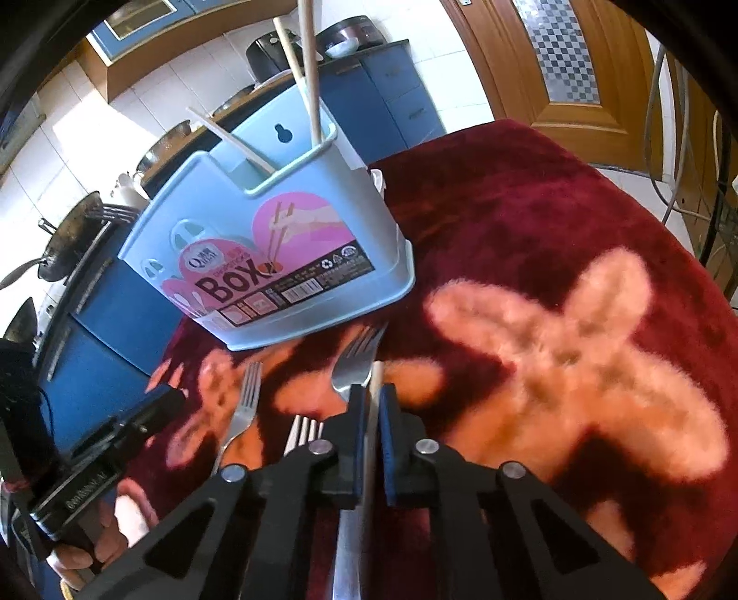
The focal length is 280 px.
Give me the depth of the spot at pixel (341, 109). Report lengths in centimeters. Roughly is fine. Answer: approximately 78 centimeters
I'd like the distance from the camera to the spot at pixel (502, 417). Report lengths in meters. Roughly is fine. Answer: approximately 0.10 meters
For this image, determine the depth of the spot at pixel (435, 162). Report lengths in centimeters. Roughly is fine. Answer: approximately 28 centimeters
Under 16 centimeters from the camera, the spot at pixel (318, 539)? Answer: yes
